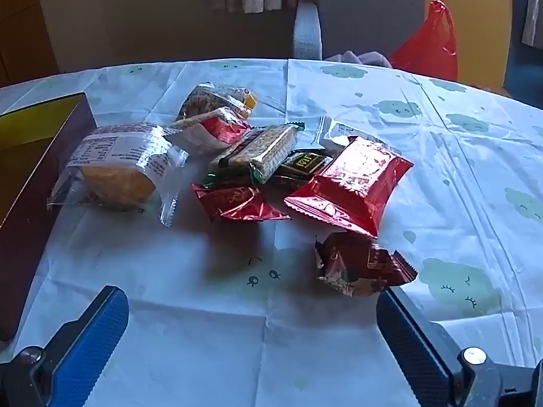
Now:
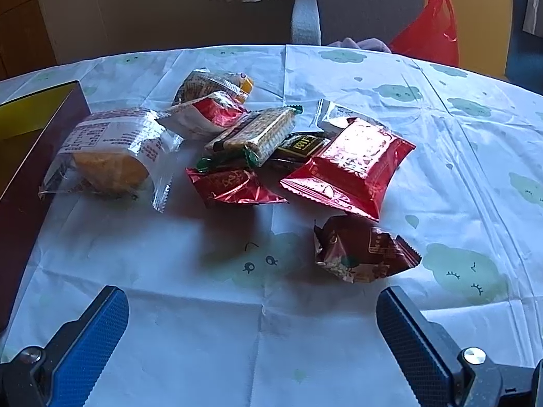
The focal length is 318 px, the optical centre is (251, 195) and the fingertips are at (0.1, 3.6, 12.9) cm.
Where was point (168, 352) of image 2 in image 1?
[175, 361]
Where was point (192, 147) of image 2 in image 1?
[197, 162]
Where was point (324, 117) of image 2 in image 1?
[326, 135]
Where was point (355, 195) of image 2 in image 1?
[355, 213]
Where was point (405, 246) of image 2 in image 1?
[402, 261]
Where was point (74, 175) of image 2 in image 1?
[81, 187]
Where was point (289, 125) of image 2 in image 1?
[292, 142]
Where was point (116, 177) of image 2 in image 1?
[124, 191]
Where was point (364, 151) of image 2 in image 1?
[364, 170]
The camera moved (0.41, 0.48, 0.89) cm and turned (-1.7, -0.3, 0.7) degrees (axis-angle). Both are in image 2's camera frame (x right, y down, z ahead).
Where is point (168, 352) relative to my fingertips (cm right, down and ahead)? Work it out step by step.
Match in image 1: (175, 361)
Lens distortion: large, but it mostly cancels out here
With the camera's turn undone = (175, 361) rotated by (1.7, 0.3, -0.7) degrees = (180, 350)
Disparity in x = 180 - 168 = 12 px
Pixels from centre = 180 - 251 = -71 px
Depth = (focal length * move right - pixels from centre * move ahead) / disparity = (318 * 0.41 - (-71) * 0.89) / 12 = (130.38 - (-63.19)) / 12 = 193.57 / 12 = 16.1 cm
Right of the camera ~ -4.7 cm
Down from the camera ~ 9.0 cm
Offset = (right, down, depth) - fingertips = (-4.7, 9.0, 16.1) - (0.1, 3.6, 12.9) = (-4.8, 5.4, 3.2) cm
Between the fingers? no
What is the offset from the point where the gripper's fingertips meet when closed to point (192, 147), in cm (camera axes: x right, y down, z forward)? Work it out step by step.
Match in image 1: (197, 162)
Lens distortion: small
With the camera's turn undone = (197, 162) rotated by (1.7, 0.3, -0.7) degrees = (198, 153)
Disparity in x = 198 - 192 = 6 px, too small to triangulate
Depth by eye ~ 29.6 cm
Right of the camera ~ -5.6 cm
Down from the camera ~ -4.6 cm
Offset = (right, down, depth) - fingertips = (-5.6, -4.6, 29.6) - (0.1, 3.6, 12.9) = (-5.7, -8.2, 16.7) cm
Between the fingers? no
